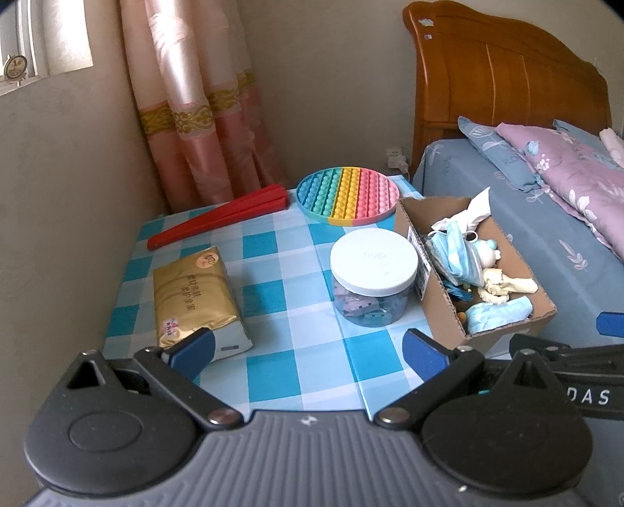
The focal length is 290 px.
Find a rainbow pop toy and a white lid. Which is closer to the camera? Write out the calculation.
Rainbow pop toy: pixel (336, 196), depth ≈ 51.1 cm
White lid: pixel (373, 261), depth ≈ 30.2 cm
Compare the depths: 30.2 < 51.1
Closer to the camera: white lid
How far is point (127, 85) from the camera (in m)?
0.454
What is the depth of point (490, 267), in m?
0.331
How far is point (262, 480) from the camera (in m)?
0.040
